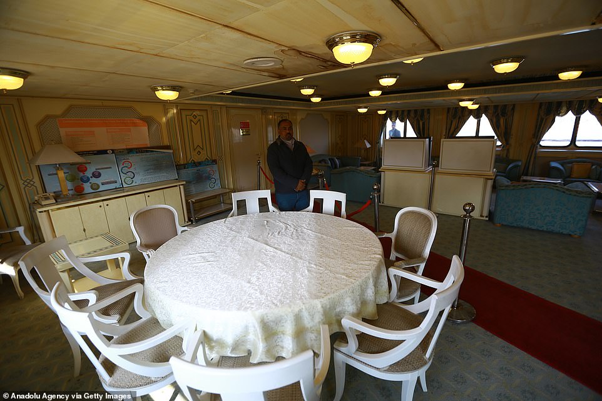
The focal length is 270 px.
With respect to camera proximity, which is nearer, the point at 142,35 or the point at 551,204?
the point at 142,35

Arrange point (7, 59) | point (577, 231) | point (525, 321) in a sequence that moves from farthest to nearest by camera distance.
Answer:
point (577, 231)
point (525, 321)
point (7, 59)

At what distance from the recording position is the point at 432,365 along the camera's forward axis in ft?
5.99

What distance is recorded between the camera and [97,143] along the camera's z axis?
4.02 metres

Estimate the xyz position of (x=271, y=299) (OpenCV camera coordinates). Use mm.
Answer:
(-143, 485, 1344)

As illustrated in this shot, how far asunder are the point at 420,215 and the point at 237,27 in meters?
1.80

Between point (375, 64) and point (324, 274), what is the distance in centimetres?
198

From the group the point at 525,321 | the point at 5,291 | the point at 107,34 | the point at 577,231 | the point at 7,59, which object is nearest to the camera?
the point at 107,34

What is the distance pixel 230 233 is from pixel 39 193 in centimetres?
323

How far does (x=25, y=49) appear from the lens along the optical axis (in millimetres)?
1621

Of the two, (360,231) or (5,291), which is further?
(5,291)

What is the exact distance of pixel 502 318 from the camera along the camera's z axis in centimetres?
224

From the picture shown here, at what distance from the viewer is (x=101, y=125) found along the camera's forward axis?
4.06m

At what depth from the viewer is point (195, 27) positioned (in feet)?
4.74

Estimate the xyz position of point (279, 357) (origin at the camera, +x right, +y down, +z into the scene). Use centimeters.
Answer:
(-11, 83, 145)

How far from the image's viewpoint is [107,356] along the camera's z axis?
121 centimetres

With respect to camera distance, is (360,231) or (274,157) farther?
(274,157)

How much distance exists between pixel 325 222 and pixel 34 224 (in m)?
3.88

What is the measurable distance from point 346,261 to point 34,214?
13.8 feet

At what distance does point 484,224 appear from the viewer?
14.2 ft

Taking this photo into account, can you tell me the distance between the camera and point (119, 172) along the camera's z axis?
4.23m

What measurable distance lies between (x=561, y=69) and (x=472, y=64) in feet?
4.97

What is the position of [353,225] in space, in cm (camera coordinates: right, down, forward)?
(45, 21, 231)
